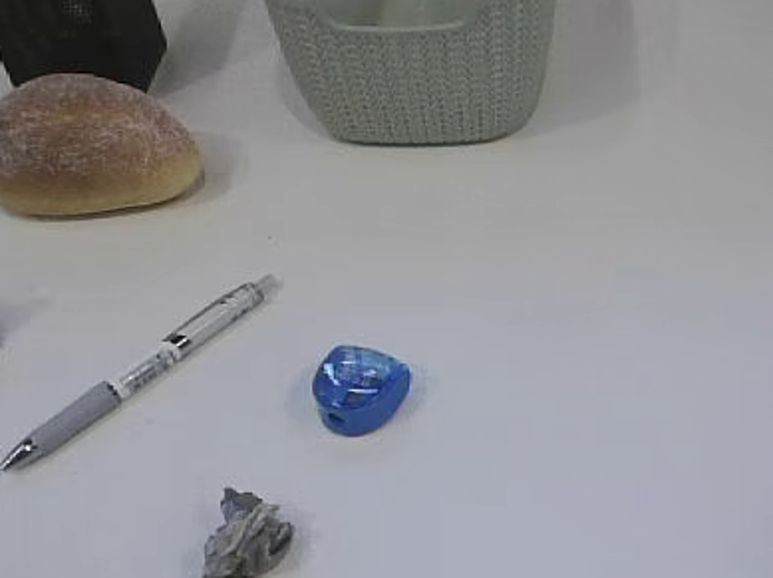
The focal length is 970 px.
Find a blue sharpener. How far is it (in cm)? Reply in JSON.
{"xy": [362, 386], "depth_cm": 41.4}
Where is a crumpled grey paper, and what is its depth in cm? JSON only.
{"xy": [245, 541], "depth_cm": 37.1}
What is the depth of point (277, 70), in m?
0.605
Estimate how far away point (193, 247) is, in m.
0.504
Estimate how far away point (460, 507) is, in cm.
39.4
